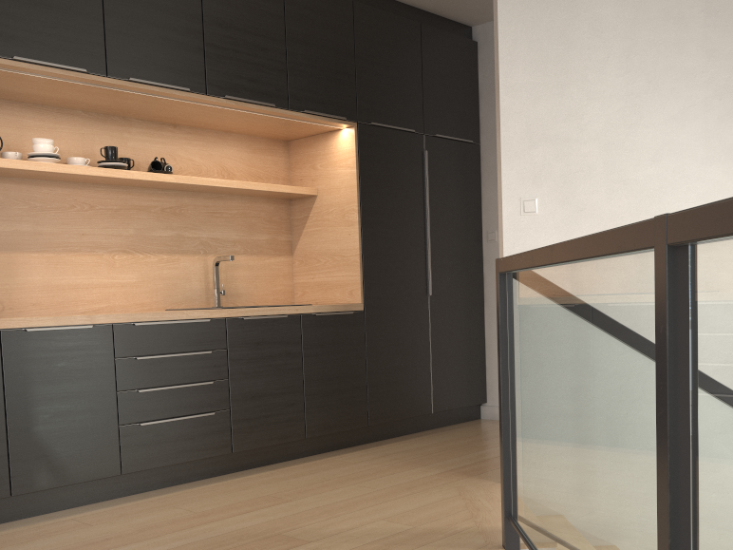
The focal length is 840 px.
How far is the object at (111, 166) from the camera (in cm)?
423.9
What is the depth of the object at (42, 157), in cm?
396.3
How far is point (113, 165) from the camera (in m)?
4.226
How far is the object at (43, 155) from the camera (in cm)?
395.9
